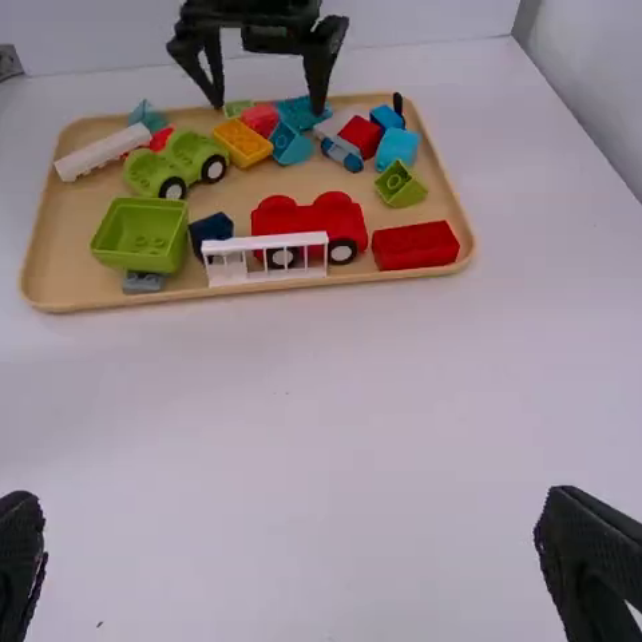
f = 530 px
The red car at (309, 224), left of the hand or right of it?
Right.
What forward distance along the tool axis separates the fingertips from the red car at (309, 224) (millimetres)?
354 millimeters.
